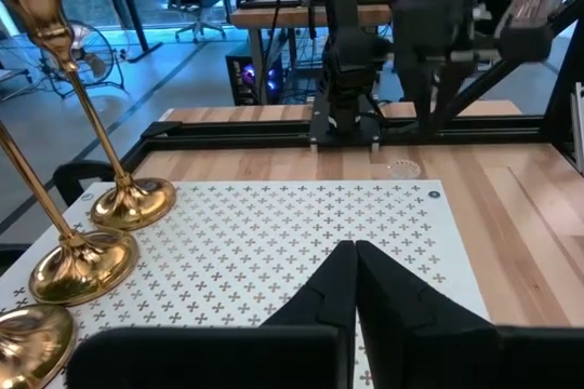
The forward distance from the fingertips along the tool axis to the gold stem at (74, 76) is 0.156 meters.
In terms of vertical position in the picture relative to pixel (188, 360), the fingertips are further up.
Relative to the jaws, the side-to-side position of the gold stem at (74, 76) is 0.184 meters to the left.
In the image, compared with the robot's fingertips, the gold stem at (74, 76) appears higher.
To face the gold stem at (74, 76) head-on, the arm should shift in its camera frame up.
